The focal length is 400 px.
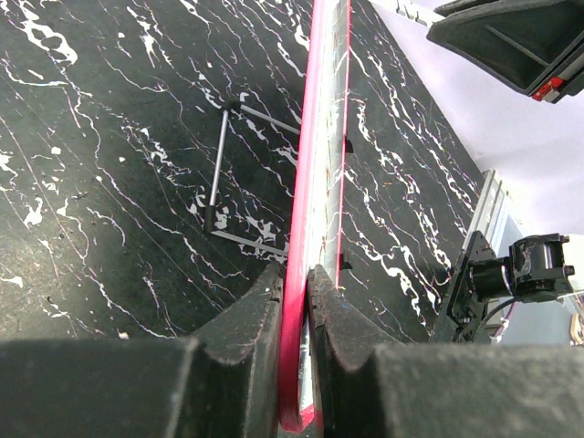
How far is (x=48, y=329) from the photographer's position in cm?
27.1

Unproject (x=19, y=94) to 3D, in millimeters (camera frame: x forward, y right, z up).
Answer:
(300, -206, 94)

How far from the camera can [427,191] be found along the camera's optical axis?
2.068 ft

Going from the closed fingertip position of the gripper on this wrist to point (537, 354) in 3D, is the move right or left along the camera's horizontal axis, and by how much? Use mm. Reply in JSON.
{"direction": "right", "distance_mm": 20}

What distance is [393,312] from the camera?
1.638 ft

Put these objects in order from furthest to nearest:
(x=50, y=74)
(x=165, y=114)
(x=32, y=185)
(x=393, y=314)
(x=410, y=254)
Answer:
(x=410, y=254) > (x=393, y=314) > (x=165, y=114) > (x=50, y=74) > (x=32, y=185)

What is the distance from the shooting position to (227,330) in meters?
0.082

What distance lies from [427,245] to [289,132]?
278 millimetres

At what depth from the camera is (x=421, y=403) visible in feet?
0.101

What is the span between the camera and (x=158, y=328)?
0.315 m

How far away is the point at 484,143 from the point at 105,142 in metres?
0.701

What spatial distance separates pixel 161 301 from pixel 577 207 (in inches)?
32.24

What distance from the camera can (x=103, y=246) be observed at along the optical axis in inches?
12.07

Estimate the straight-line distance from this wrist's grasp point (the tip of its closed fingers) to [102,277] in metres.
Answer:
0.211

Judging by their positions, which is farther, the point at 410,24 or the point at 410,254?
the point at 410,24

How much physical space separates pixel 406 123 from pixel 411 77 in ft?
0.377

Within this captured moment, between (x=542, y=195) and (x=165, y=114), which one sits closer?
(x=165, y=114)

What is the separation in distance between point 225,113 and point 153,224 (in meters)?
0.146

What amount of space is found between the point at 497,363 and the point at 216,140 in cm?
39.0

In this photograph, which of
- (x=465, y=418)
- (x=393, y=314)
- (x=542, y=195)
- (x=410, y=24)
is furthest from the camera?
(x=542, y=195)

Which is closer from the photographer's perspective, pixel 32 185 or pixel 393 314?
pixel 32 185

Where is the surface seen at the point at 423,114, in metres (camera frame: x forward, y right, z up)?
(0.690, 0.233, 0.184)

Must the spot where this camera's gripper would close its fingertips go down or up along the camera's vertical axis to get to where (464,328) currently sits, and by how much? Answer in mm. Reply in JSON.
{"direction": "down", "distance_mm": 145}

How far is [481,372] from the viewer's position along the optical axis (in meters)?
0.032

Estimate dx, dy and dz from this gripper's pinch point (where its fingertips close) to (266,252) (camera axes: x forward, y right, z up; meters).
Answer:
(0.252, -0.026, -0.015)

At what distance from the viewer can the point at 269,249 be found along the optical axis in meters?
0.404

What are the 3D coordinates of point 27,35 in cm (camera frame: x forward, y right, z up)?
(31.5, -20.9, 14.6)
